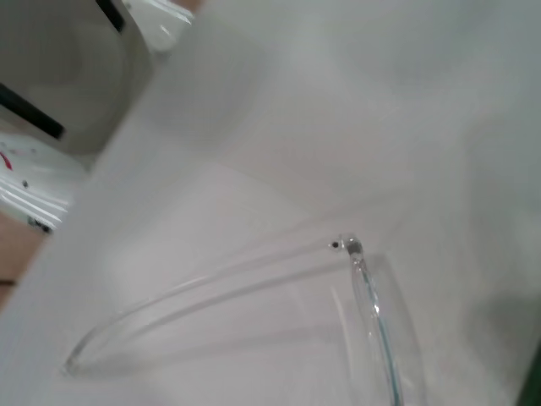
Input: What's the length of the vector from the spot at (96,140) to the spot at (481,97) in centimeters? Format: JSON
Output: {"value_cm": 52.6}
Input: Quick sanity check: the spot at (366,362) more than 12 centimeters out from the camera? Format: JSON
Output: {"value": true}
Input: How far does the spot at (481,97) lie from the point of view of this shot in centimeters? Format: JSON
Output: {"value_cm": 24.5}
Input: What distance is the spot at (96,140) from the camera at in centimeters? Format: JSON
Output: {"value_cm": 65.7}
